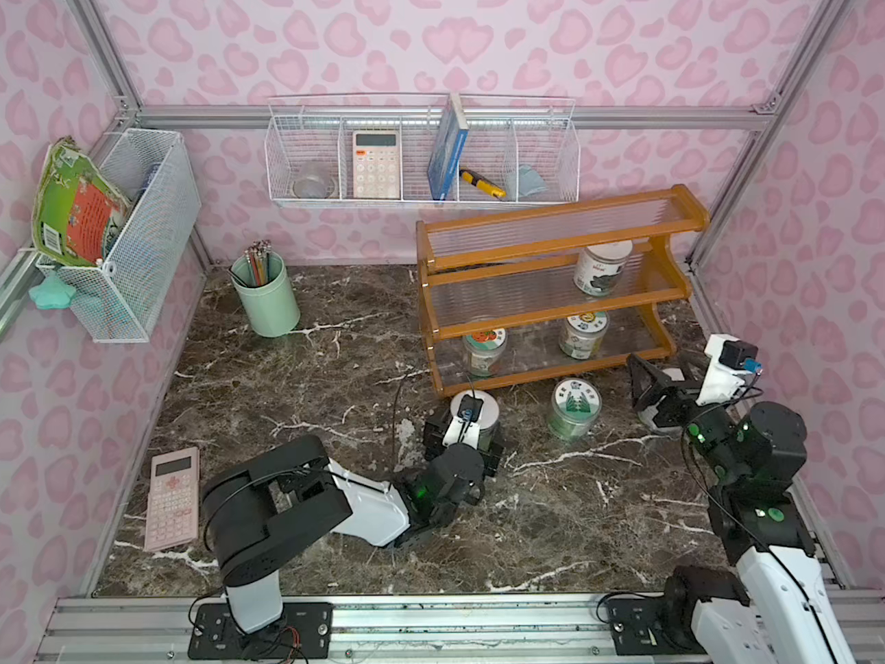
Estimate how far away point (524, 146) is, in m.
1.010
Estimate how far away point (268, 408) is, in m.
0.988
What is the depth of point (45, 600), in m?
0.757
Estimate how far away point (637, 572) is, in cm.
80.1
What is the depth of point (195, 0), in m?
0.835
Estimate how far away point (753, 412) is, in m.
0.570
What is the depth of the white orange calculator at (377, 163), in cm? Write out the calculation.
Real size ≈ 12.5 cm
Opposite edges: (377, 129), (377, 197)
Size in pixels = 197 - 129 = 68 px
Focal length ≈ 510 px
Depth = focal length · real size / size in pixels = 510 · 12.5 / 68 = 93.8 cm
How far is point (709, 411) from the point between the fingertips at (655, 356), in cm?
11.9
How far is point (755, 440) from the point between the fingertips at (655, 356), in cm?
20.8
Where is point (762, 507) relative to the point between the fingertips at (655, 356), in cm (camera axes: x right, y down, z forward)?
3.5, 14.8, -18.6
